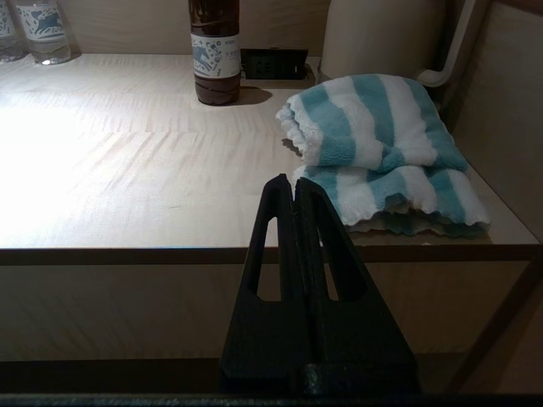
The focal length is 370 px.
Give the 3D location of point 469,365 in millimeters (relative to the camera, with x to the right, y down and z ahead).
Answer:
(226, 186, 418)

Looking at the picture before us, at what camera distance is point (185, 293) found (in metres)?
0.320

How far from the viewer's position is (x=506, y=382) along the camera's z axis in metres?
0.388

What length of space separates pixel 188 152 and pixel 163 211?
4.14 inches

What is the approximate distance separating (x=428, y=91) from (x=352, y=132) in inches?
6.80

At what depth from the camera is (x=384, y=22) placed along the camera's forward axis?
1.320 feet

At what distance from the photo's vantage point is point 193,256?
294 millimetres

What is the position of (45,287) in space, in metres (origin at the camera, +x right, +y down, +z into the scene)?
(-0.194, 0.072, 0.307)

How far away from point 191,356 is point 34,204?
0.216m

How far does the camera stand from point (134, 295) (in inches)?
12.57

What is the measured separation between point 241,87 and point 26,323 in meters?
0.414

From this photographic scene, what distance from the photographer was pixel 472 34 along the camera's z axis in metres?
0.377

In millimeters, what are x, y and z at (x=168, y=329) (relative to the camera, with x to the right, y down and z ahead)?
(-101, 123, 352)

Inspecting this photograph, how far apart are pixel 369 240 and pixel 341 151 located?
7.8 centimetres

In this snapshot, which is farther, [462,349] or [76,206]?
[462,349]

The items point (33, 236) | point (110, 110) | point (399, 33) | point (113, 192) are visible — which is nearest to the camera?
point (33, 236)

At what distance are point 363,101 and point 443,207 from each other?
140 mm

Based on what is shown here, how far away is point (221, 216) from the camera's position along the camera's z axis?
0.324 m

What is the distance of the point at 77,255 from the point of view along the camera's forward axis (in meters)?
0.288

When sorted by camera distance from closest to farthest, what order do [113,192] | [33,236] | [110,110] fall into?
1. [33,236]
2. [113,192]
3. [110,110]

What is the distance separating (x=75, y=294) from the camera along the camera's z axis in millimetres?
314

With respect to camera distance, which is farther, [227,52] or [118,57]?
[118,57]

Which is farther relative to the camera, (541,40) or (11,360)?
(11,360)
